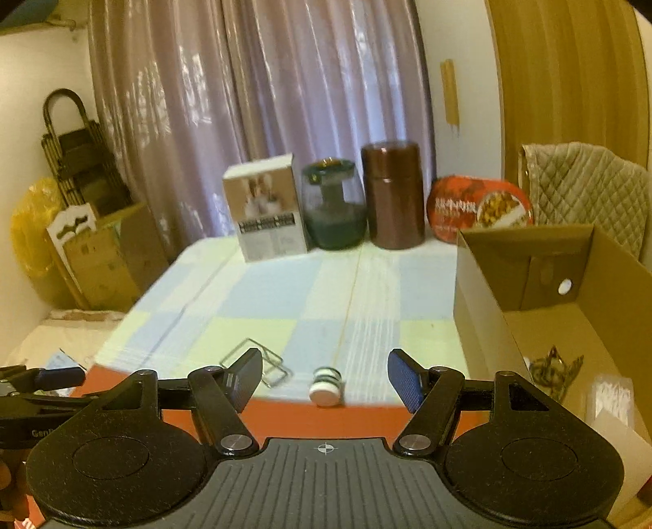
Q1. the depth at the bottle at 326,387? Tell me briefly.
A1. That's 29.7cm.

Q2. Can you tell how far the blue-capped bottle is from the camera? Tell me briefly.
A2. I can't answer that: there isn't a blue-capped bottle in the photo.

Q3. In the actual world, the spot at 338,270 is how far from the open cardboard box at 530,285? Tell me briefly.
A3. It comes to 31.6cm.

